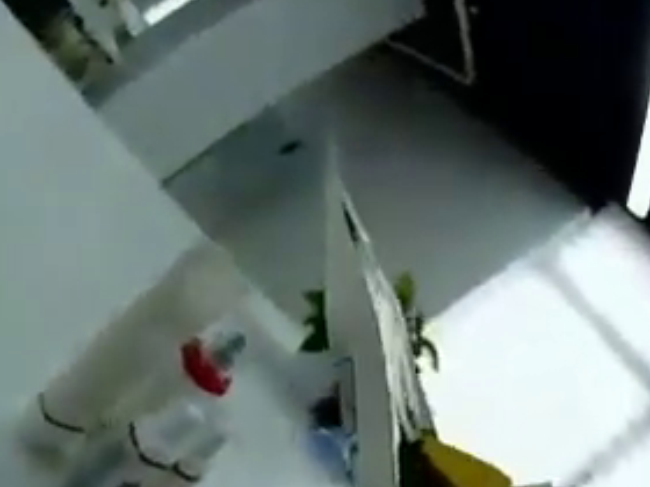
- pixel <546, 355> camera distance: 2.24 metres
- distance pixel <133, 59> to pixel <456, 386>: 2.56 metres
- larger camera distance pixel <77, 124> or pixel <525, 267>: pixel <525, 267>
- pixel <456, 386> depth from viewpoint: 2.30 metres
